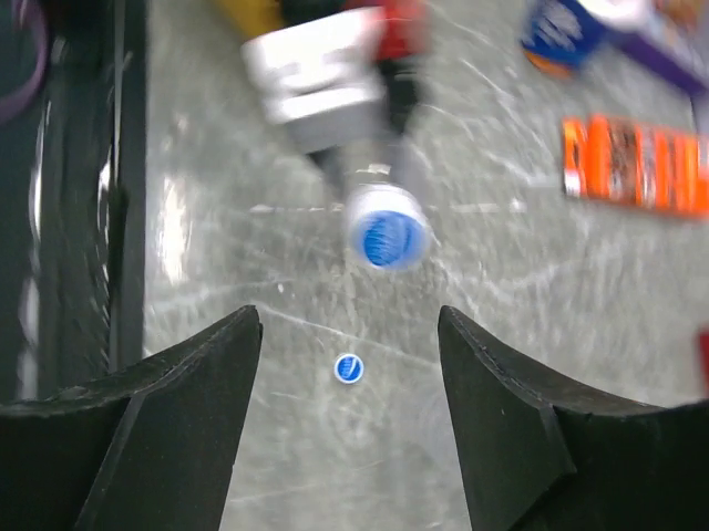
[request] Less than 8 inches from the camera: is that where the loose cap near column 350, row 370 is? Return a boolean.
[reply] false
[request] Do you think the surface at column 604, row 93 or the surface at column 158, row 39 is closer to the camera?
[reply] the surface at column 158, row 39
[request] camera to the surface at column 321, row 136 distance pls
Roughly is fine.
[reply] 7 inches
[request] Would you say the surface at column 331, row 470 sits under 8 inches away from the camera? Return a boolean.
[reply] false
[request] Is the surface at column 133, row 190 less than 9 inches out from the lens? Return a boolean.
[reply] false
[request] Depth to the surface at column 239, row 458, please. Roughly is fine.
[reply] 17 inches
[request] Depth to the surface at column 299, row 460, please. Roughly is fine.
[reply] 17 inches
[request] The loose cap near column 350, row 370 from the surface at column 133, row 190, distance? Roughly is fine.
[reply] 11 inches
